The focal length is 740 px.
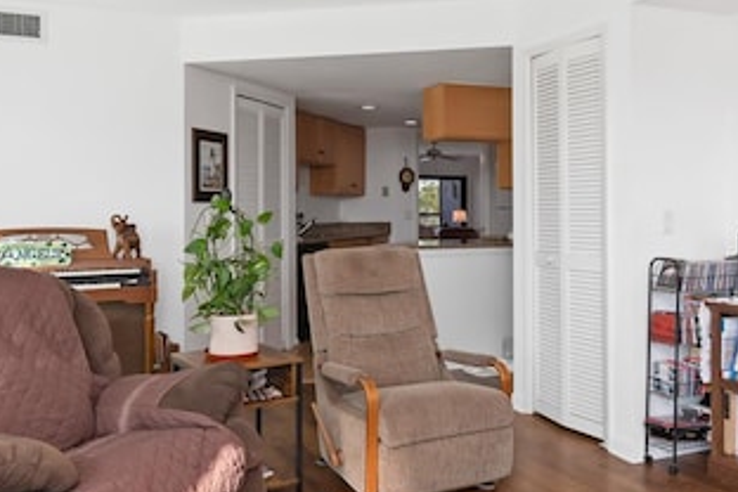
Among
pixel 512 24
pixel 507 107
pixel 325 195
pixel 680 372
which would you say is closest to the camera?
pixel 680 372

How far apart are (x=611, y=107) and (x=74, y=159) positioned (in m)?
3.17

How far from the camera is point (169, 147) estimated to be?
15.9ft

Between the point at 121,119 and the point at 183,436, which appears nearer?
the point at 183,436

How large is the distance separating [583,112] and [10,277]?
2790mm

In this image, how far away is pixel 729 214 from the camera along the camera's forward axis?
373 cm

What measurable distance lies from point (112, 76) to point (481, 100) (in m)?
2.62

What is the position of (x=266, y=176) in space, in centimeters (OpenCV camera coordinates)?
(-84, -58, 614)

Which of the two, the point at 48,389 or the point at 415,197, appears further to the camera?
the point at 415,197

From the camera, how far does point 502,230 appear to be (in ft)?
29.0

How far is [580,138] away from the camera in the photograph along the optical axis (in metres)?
3.88

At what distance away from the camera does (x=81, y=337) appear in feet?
9.27

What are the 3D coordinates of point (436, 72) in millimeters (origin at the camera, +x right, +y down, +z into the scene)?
(486, -1246, 5221)

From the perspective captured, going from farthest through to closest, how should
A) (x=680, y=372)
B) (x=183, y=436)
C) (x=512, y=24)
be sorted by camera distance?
1. (x=512, y=24)
2. (x=680, y=372)
3. (x=183, y=436)

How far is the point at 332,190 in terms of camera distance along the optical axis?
7.94 m

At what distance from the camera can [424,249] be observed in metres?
5.60

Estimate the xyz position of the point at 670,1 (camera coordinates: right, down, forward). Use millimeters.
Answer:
(1424, -1157, 3389)

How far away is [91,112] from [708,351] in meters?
3.76

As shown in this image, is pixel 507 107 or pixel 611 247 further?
pixel 507 107

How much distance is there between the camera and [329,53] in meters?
4.70

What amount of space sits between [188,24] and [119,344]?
212cm

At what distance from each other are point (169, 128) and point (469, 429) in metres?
2.91

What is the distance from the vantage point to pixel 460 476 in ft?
10.1
